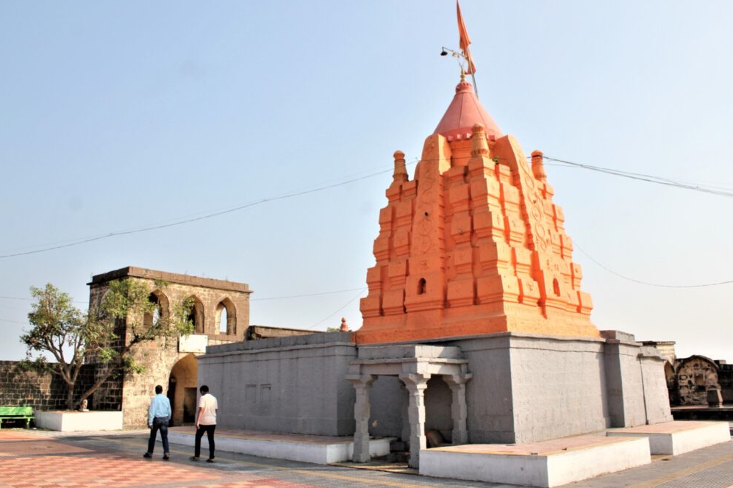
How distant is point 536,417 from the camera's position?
11.9 meters

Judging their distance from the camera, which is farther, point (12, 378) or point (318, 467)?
point (12, 378)

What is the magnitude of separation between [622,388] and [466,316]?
4.46 metres

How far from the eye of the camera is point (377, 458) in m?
12.0

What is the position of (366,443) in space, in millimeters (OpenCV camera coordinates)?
(2, 3805, 11491)

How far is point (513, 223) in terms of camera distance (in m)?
14.1

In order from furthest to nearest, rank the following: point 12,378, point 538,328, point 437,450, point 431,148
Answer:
point 12,378 → point 431,148 → point 538,328 → point 437,450

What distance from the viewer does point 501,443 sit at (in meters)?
11.3

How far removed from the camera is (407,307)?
14.2 metres

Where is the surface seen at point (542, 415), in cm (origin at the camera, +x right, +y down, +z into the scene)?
(353, 344, 1205)

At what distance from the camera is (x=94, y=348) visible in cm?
2119

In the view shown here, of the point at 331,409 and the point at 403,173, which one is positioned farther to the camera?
the point at 403,173

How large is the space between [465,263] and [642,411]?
6233mm

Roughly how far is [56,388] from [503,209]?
56.7 feet

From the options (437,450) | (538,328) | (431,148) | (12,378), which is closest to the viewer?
(437,450)

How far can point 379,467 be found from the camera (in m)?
10.8

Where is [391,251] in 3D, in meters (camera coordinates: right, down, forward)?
(0.64, 0.20, 15.41)

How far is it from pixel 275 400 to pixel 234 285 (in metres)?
12.4

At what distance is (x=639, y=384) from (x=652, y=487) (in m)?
7.51

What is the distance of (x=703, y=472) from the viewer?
9.79 m

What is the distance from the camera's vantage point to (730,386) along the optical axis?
26273mm

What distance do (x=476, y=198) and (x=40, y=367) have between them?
54.0 feet

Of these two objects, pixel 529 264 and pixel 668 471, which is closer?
pixel 668 471
